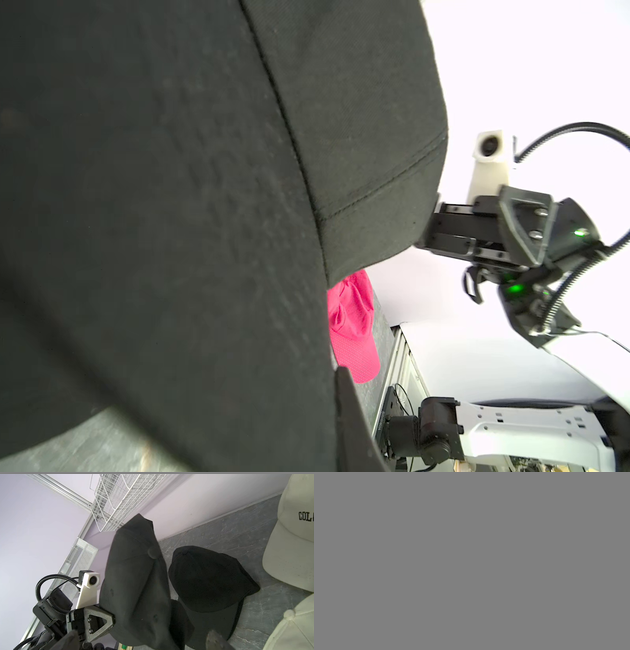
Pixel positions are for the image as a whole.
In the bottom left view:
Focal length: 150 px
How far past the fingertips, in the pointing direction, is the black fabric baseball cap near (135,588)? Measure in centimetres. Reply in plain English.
Still 7.4 cm.
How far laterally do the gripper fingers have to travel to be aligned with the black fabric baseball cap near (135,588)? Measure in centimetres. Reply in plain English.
Roughly 0.8 cm left.
